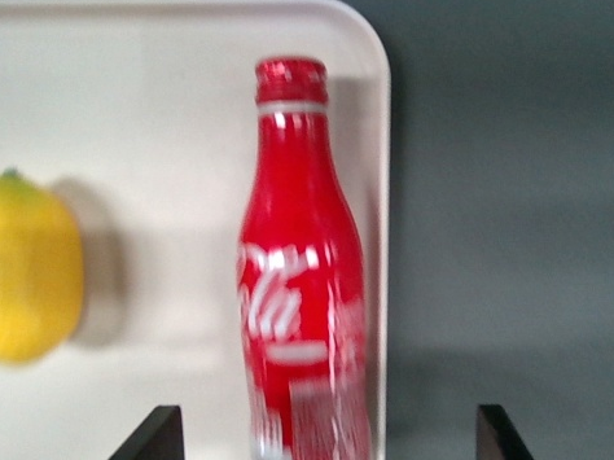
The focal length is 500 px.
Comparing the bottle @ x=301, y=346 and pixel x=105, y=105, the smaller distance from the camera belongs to the bottle @ x=301, y=346.
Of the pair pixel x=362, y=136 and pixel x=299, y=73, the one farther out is pixel x=362, y=136.
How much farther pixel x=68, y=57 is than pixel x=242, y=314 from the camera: 4.4 cm.
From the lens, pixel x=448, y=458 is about 24.2 cm away.
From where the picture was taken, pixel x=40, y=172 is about 25.4 cm away.
